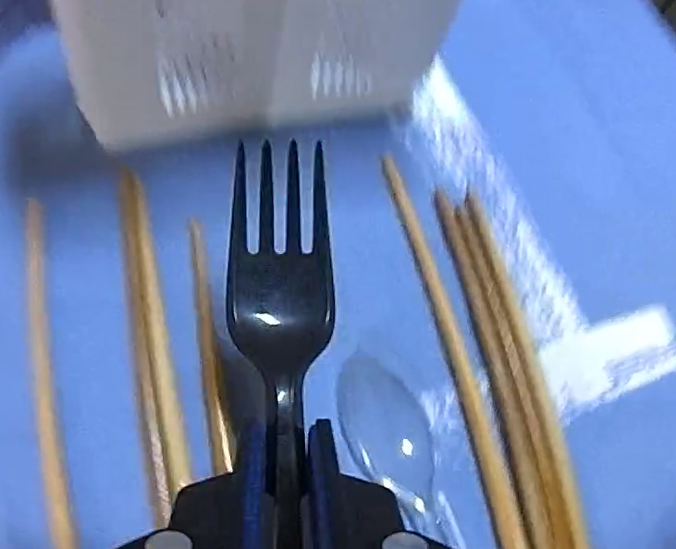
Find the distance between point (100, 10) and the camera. Point (100, 10) sits about 0.113 meters away.
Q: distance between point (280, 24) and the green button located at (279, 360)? I don't see any green button in this image.
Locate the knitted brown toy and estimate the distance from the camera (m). I can't answer that: there isn't a knitted brown toy in the photo.
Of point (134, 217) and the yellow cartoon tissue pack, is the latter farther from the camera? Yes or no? The camera can't see the yellow cartoon tissue pack from here.
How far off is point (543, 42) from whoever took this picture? That's 0.287 meters.
